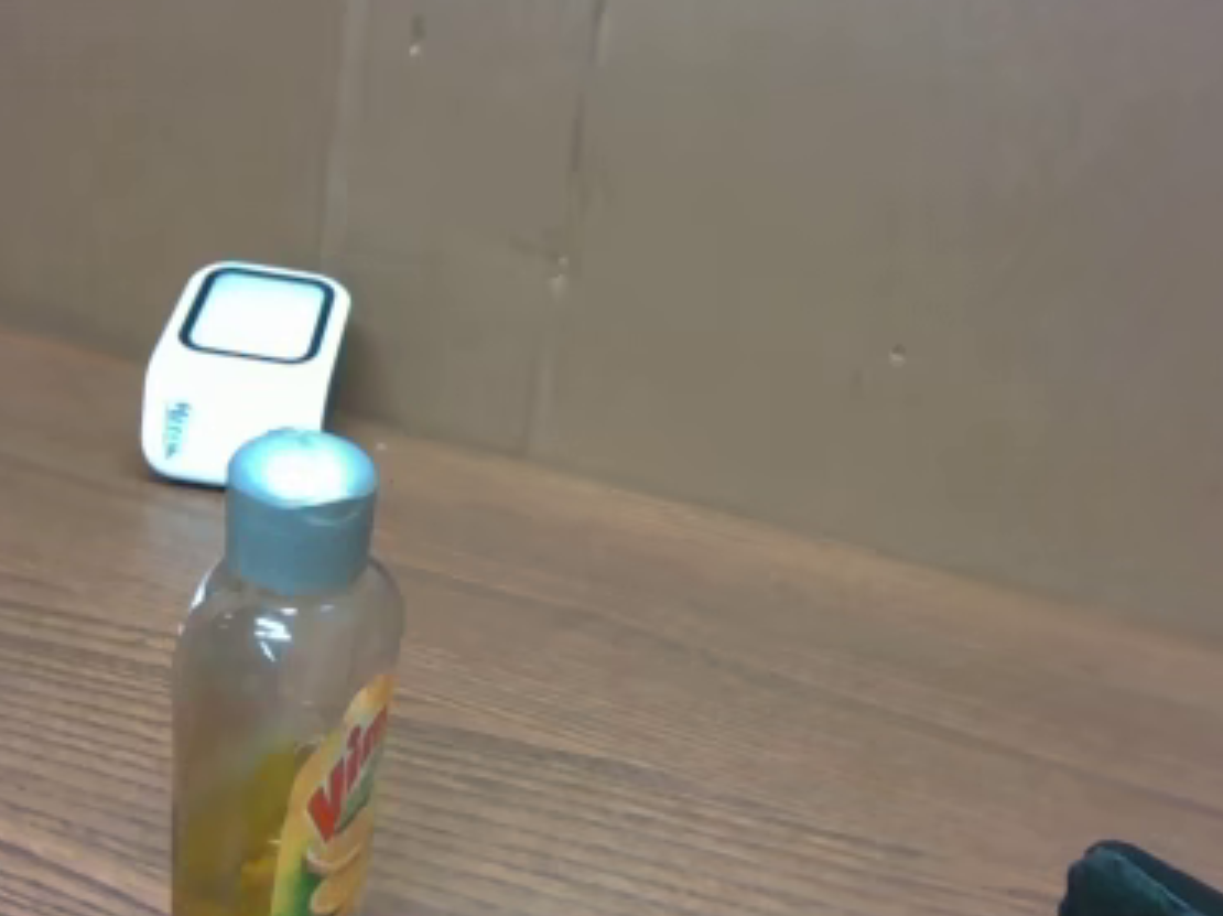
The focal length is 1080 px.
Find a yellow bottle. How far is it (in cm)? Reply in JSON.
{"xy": [289, 636], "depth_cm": 22.2}
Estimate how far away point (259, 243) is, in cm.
66.0
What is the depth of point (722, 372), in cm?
61.1
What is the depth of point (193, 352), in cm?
54.6
